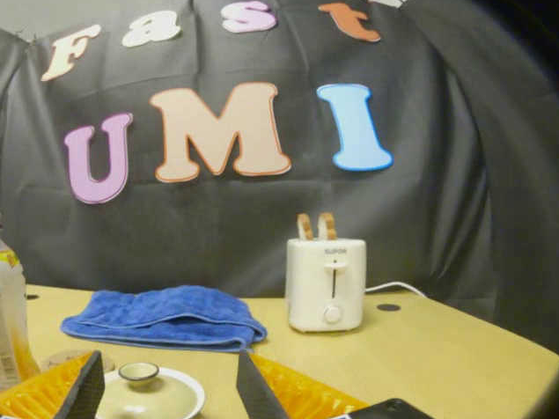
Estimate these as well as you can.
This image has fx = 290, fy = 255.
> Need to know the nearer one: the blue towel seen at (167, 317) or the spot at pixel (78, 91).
The blue towel seen at (167, 317)
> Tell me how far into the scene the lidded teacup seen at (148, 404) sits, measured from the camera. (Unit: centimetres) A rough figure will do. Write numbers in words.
Twelve centimetres
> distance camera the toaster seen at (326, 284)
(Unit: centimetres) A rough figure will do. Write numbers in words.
Forty-four centimetres
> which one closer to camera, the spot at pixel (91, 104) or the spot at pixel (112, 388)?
The spot at pixel (112, 388)
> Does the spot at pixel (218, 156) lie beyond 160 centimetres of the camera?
No
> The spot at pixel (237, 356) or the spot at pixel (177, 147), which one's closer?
The spot at pixel (237, 356)
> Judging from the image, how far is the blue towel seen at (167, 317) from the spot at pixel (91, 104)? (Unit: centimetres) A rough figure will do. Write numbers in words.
Ninety-three centimetres
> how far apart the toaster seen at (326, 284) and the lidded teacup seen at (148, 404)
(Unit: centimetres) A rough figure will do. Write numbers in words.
Thirty-five centimetres
